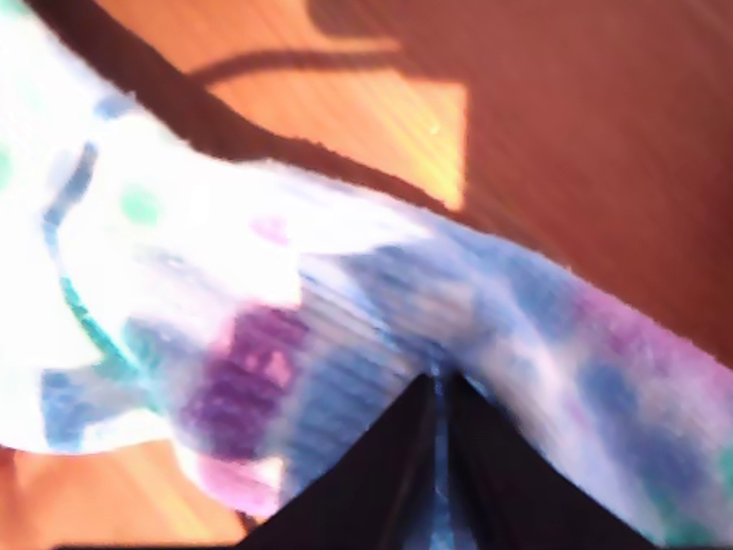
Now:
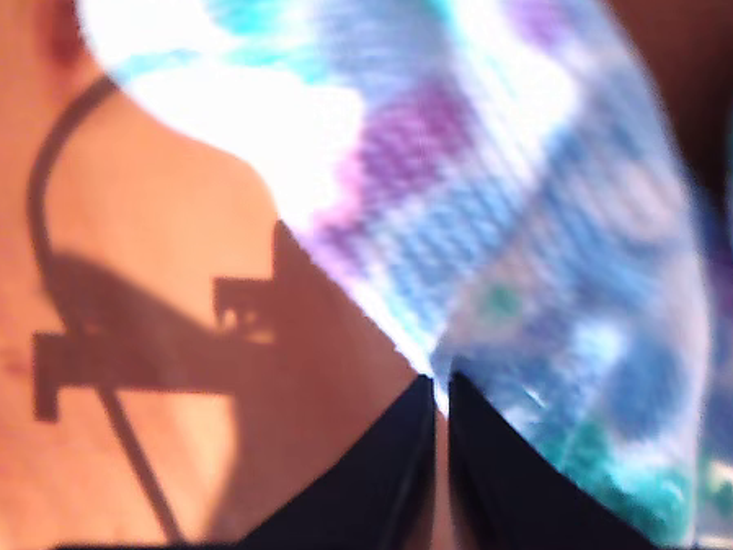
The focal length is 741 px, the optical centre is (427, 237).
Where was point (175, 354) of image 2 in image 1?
out of view
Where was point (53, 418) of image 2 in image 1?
out of view
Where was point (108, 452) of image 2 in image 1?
out of view
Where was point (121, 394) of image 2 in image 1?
out of view
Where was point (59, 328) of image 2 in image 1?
out of view
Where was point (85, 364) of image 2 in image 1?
out of view
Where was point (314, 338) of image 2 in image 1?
out of view
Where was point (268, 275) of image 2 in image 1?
out of view
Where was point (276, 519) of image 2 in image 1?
on the gripper
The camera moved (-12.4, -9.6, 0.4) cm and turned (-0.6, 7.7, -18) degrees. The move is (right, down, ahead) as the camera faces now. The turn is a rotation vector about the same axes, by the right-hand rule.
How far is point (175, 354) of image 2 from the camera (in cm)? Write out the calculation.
Same point in image 1: out of view, so can't triangulate
Estimated depth ≈ 15.2 cm
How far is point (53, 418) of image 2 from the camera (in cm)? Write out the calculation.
Same point in image 1: out of view, so can't triangulate
Estimated depth ≈ 15.6 cm
